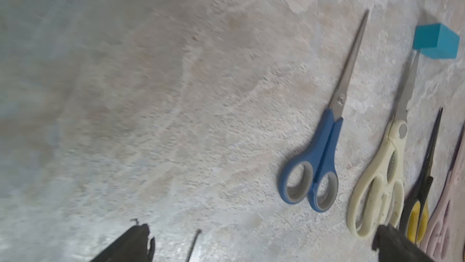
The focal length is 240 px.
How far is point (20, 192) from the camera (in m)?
0.11
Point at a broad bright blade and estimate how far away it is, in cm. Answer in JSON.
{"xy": [407, 93], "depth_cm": 26.2}
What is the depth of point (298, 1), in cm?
18.1
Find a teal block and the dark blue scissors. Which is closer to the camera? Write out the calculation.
Teal block: pixel (436, 40), depth ≈ 25.1 cm
Dark blue scissors: pixel (315, 159), depth ≈ 19.6 cm
Comparison: 19.6 < 25.1
Answer: dark blue scissors
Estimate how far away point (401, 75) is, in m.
0.26
